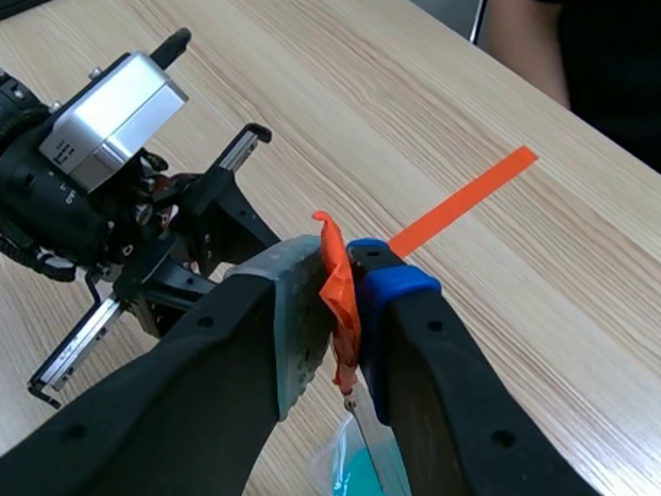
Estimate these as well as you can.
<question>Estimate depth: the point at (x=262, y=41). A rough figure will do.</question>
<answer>606mm</answer>
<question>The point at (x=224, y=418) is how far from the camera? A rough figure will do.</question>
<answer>89mm</answer>
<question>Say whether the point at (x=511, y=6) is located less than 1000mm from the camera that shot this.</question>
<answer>Yes</answer>
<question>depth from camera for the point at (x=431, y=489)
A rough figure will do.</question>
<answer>76mm</answer>
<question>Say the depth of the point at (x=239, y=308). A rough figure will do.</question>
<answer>94mm</answer>
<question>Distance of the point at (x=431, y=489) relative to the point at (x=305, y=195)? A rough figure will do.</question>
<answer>423mm</answer>
